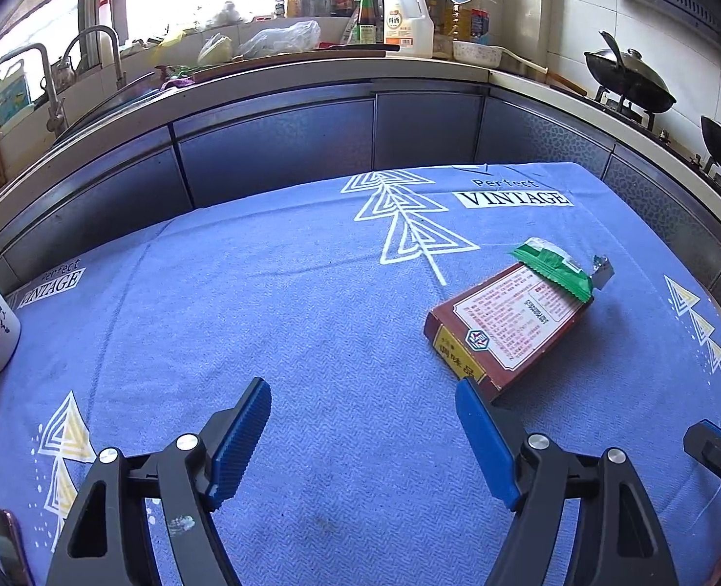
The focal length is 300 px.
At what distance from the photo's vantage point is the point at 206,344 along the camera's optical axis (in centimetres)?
17.6

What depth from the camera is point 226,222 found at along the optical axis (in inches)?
10.81

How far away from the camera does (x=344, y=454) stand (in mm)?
133

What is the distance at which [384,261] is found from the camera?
22.7 cm

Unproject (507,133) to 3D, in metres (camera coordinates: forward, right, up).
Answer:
(0.655, 0.396, 0.435)

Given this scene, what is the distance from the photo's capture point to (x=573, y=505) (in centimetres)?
10.2

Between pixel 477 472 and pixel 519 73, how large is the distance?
3.612 feet

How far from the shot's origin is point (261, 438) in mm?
138

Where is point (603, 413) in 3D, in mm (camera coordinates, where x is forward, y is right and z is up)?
(135, 158, -77)

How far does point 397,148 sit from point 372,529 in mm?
688

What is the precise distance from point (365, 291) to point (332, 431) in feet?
0.322

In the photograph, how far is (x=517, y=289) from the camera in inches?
6.72

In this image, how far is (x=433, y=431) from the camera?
140 mm

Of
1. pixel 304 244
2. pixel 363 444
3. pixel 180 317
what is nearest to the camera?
pixel 363 444

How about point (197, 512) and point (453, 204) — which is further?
point (453, 204)

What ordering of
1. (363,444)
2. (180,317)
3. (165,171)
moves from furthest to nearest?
(165,171) → (180,317) → (363,444)

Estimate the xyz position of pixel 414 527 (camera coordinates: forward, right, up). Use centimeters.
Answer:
(10.7, 2.5, -11.0)

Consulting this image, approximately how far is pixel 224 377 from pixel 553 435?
0.197 m

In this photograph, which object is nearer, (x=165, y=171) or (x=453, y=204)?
(x=453, y=204)

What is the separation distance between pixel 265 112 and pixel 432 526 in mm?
548

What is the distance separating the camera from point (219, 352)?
17.2cm

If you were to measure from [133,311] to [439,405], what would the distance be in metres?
0.240

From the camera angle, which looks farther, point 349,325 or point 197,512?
point 349,325
